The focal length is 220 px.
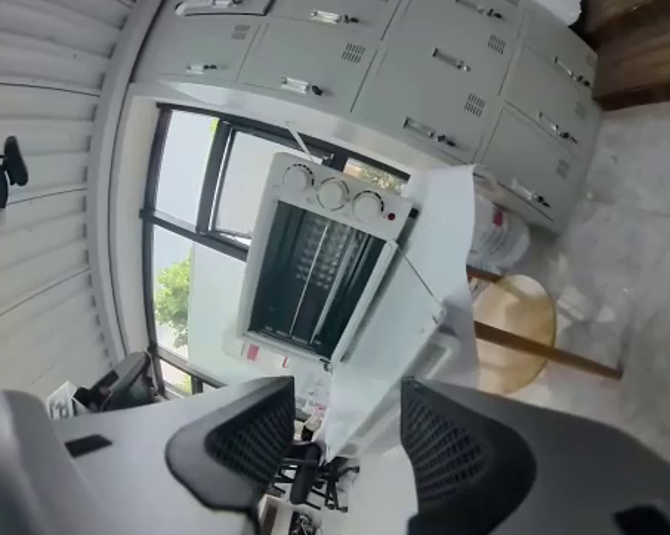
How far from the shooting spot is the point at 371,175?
1.462m

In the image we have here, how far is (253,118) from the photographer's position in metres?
1.304

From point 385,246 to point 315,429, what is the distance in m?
2.420

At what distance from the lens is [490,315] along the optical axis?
67.8 cm

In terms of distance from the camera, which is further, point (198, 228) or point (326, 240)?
point (198, 228)

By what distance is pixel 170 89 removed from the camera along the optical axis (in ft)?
3.422

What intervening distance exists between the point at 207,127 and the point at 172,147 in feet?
1.298

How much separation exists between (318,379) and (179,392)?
2.730m

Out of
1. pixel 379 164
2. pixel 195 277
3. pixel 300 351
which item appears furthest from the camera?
pixel 195 277

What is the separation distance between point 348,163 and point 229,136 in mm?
886

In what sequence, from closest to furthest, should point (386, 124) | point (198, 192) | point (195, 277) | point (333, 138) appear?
point (386, 124), point (333, 138), point (198, 192), point (195, 277)

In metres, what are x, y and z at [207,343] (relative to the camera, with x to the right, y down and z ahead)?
(-1.341, 0.797, 2.124)

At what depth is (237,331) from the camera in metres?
0.493

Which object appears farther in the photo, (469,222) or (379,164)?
(379,164)

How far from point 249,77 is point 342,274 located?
31.53 inches

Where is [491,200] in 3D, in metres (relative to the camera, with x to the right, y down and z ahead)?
(0.697, -0.303, 0.855)

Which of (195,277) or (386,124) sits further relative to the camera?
(195,277)

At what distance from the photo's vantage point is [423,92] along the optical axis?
1.997 feet

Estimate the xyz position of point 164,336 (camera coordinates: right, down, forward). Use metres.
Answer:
(-1.998, 0.799, 2.223)

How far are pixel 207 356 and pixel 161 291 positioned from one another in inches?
33.59

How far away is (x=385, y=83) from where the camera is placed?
61.4cm

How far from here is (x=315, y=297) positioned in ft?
1.559

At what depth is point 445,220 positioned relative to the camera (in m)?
0.277
